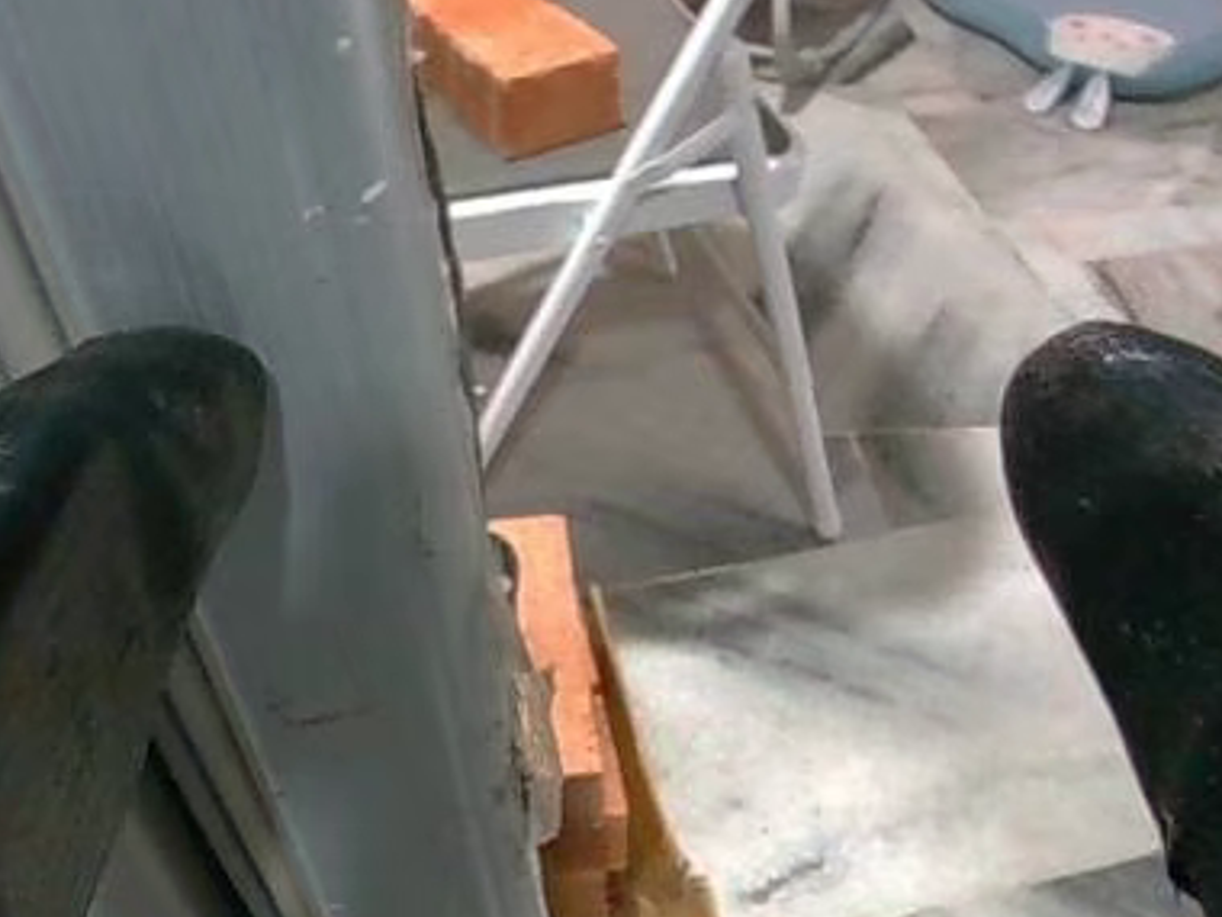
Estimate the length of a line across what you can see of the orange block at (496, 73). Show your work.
Physical size ≈ 10.3 cm
Edges: (464, 120), (546, 1)
Apparent size = √((546 - 464)² + (120 - 1)²) = 145 px
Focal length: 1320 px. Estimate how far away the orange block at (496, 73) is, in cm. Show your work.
Distance from the camera = focal length × physical size / apparent size = 1320 × 10.3 / 145 = 93.8 cm
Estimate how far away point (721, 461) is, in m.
1.172
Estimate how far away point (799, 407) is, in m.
0.988
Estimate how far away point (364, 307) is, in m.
0.114
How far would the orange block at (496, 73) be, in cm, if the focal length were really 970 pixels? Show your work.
Distance from the camera = focal length × physical size / apparent size = 970 × 10.3 / 145 = 68.9 cm
